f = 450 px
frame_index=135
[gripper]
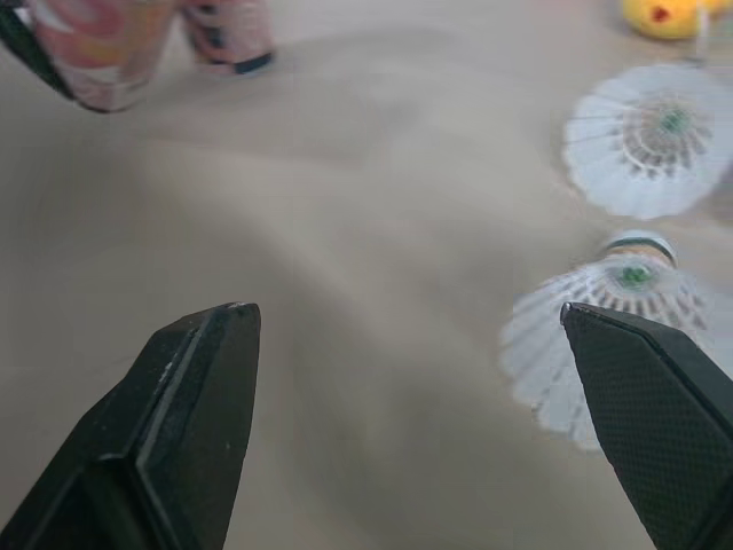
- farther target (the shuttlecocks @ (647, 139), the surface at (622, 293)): the shuttlecocks @ (647, 139)
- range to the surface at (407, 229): 204 mm
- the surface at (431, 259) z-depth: 189 mm
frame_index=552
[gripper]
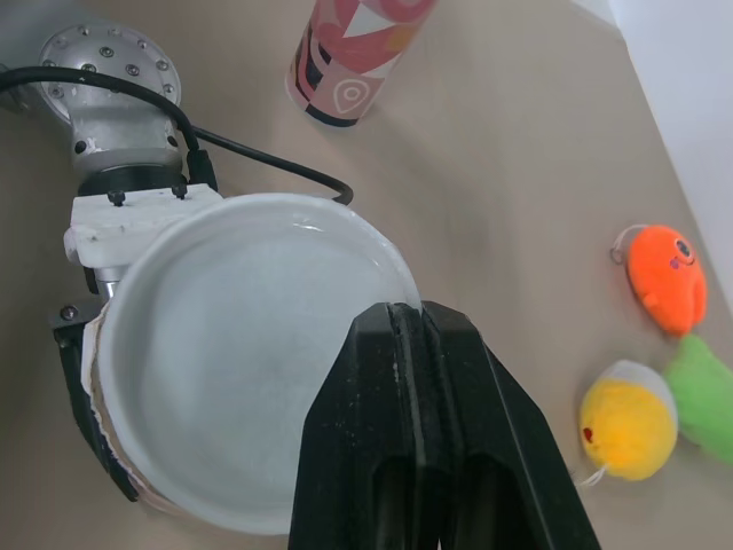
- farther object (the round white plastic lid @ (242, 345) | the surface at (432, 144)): the surface at (432, 144)
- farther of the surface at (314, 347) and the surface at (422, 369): the surface at (314, 347)
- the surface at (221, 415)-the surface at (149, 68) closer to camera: the surface at (221, 415)
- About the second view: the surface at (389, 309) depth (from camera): 92 mm
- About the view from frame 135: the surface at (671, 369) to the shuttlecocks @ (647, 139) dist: 183 mm
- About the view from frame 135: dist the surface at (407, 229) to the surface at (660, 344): 139 mm
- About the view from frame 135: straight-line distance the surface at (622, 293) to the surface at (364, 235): 105 mm
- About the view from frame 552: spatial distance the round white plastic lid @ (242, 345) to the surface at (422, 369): 49 mm
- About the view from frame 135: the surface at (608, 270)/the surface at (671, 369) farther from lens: the surface at (608, 270)
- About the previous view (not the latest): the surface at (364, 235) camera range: 204 mm
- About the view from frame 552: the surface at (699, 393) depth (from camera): 349 mm
